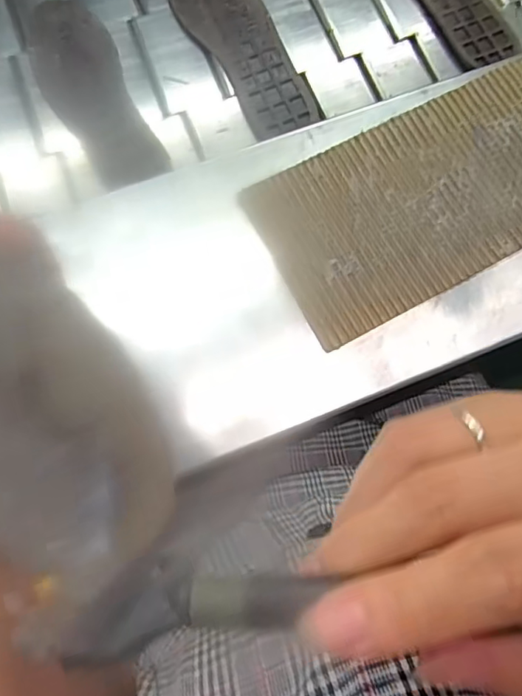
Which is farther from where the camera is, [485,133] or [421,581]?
[485,133]

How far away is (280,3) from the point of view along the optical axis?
56.8cm

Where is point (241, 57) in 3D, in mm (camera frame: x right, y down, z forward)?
(-20, -298, 546)

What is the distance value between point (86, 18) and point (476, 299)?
0.478 metres

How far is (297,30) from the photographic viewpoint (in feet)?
1.846

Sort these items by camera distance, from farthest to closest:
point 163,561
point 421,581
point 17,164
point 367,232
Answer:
1. point 17,164
2. point 367,232
3. point 163,561
4. point 421,581

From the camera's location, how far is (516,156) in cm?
48.6

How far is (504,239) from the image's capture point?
470 mm

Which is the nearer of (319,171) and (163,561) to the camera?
(163,561)

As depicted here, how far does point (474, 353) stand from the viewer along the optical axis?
455 mm

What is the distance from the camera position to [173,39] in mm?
559

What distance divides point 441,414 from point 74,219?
39.9cm

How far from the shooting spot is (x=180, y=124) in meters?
0.541

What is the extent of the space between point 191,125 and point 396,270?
25.6 centimetres

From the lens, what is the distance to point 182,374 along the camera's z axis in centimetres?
44.7

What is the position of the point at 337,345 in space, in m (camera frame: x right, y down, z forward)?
(0.062, -0.003, 0.451)

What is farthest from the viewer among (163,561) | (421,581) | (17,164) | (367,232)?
(17,164)

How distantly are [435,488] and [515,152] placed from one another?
44.2 cm

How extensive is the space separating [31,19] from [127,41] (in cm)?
10.5

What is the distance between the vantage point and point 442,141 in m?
0.488

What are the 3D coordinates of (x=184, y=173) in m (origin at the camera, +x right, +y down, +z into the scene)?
(-0.070, -0.162, 0.499)

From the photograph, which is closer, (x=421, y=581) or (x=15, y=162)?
(x=421, y=581)

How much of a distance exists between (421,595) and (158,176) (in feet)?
1.466
